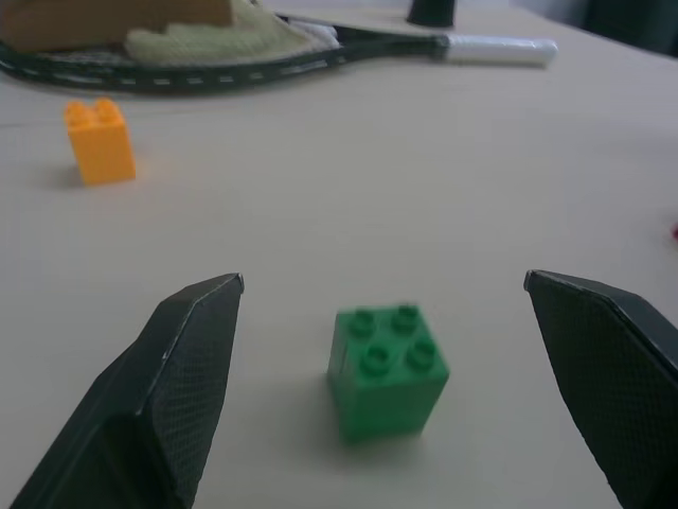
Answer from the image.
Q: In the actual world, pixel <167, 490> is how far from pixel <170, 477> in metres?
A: 0.002
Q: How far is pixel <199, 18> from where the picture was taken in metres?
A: 0.394
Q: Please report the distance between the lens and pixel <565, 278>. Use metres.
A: 0.088
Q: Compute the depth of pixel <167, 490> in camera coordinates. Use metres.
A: 0.061
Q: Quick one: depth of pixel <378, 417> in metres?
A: 0.130
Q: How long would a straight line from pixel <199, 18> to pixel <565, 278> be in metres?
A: 0.425
